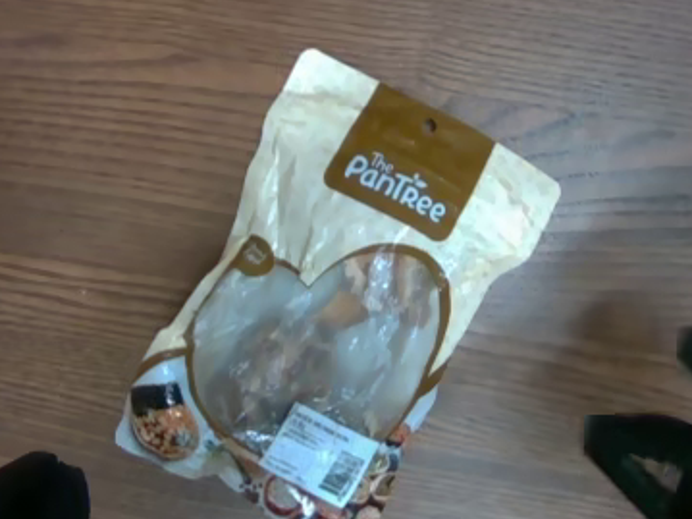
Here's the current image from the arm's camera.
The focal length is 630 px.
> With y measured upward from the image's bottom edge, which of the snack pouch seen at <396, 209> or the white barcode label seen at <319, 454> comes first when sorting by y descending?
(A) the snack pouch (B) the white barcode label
(A) the snack pouch
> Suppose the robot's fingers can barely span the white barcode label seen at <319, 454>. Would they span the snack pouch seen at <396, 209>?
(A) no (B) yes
(A) no
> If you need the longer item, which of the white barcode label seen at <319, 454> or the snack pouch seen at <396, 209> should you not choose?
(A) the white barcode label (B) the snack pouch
(A) the white barcode label
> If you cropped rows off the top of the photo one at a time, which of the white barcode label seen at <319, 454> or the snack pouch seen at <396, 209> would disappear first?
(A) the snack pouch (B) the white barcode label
(A) the snack pouch
